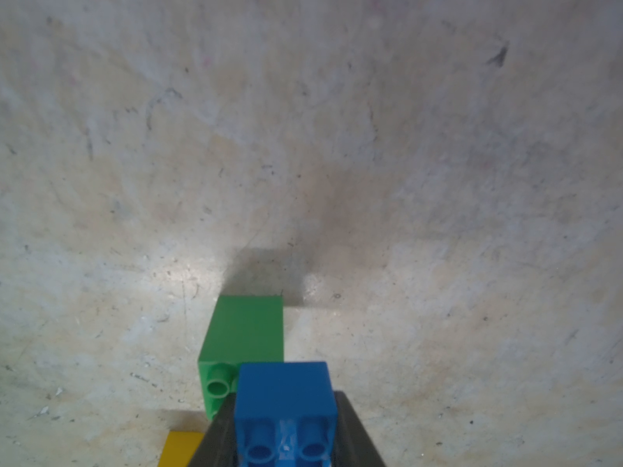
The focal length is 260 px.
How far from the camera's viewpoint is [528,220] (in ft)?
0.411

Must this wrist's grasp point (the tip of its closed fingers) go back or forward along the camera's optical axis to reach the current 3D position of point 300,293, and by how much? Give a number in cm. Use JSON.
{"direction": "forward", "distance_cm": 3.7}

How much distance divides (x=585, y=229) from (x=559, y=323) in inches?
2.09

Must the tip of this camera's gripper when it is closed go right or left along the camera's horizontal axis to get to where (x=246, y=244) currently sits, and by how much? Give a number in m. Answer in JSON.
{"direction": "left", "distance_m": 0.022}

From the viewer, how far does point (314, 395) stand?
80 millimetres

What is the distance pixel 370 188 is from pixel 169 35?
0.288ft

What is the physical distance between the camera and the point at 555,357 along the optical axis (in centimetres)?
16.3

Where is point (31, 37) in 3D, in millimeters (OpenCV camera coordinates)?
(-91, -60, 80)

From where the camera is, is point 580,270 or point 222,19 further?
point 580,270

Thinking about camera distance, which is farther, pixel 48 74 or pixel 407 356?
pixel 407 356

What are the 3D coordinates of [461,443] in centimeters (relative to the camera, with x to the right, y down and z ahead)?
(10.8, 14.2, 19.2)

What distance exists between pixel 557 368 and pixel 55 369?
297 mm

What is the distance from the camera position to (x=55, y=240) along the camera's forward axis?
10.6cm

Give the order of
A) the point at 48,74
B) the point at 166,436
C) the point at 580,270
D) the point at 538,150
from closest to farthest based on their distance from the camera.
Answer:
1. the point at 48,74
2. the point at 538,150
3. the point at 580,270
4. the point at 166,436

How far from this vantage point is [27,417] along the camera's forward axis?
147 millimetres

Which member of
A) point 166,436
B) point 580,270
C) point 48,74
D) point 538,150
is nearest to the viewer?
point 48,74

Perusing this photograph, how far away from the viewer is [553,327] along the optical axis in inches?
6.04

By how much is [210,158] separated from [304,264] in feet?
0.193

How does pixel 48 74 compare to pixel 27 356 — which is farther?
pixel 27 356

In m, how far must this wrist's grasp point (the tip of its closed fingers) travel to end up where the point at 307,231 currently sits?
0.061

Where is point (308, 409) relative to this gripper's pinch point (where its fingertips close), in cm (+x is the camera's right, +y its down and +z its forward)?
(0.7, -0.7, -1.6)

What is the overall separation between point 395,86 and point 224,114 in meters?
0.062

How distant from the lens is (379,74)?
9.7 cm

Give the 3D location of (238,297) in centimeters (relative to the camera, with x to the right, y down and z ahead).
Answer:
(-3.6, 3.0, 12.4)

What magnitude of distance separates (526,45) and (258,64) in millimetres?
90

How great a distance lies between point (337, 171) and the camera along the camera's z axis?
0.108 meters

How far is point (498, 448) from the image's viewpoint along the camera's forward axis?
199 millimetres
